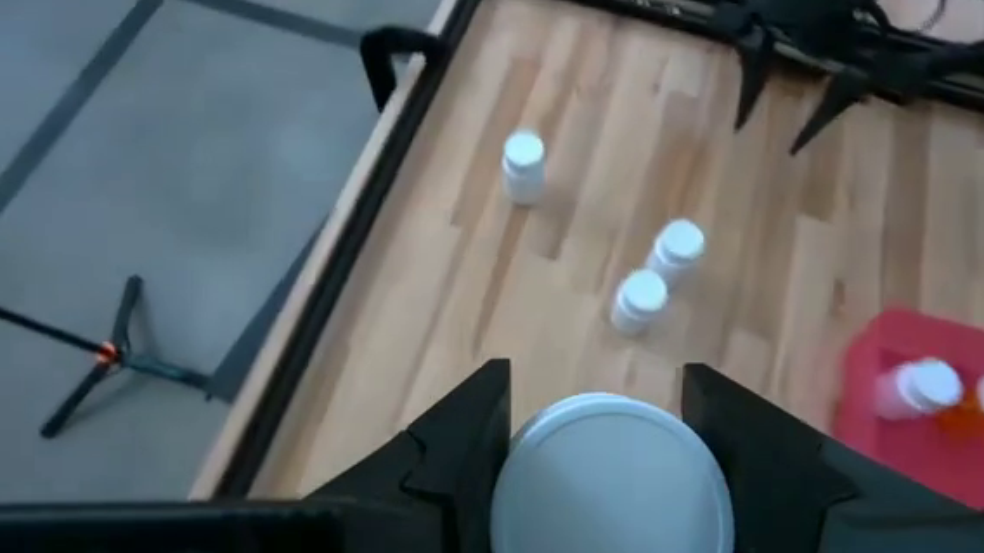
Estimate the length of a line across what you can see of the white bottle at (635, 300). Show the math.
Actual size ≈ 3.9 cm
Edge pixels: (618, 286), (653, 316)
Size in the image = √((653 − 618)² + (316 − 286)²) = 46 px
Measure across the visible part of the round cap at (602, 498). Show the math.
Actual size ≈ 3.4 cm
Edge pixels: (492, 498), (728, 498)
Size in the image = 728 − 492 = 236 px
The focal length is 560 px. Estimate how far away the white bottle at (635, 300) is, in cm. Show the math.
Depth = focal length × actual size ÷ size in the image = 560 × 3.9 ÷ 46 = 47.5 cm
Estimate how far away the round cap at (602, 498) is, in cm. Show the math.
Depth = focal length × actual size ÷ size in the image = 560 × 3.4 ÷ 236 = 8.1 cm
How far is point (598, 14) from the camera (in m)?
0.669
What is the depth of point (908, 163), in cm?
61.1
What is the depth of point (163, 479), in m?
1.236
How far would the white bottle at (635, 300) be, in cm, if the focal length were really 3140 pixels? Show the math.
Depth = focal length × actual size ÷ size in the image = 3140 × 3.9 ÷ 46 = 266.2 cm
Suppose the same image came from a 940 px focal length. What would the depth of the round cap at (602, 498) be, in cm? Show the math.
Depth = focal length × actual size ÷ size in the image = 940 × 3.4 ÷ 236 = 13.5 cm
